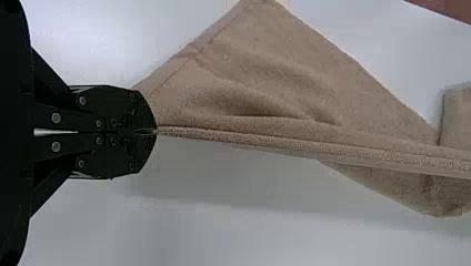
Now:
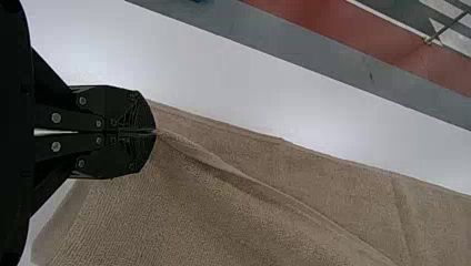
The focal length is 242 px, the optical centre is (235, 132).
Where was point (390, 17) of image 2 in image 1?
out of view
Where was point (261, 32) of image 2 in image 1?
out of view
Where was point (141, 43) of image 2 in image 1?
out of view
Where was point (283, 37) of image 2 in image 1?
out of view
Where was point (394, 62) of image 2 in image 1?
out of view
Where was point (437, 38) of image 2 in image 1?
out of view
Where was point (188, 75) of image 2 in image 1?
out of view
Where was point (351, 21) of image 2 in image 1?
out of view
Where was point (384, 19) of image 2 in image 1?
out of view
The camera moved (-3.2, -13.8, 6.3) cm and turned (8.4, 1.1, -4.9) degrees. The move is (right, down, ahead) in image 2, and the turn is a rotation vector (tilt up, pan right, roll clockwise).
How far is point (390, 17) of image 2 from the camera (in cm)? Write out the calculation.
In image 1: out of view, so can't triangulate
Estimated depth ≈ 282.6 cm
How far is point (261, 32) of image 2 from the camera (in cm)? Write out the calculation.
In image 1: out of view, so can't triangulate
Estimated depth ≈ 182.4 cm
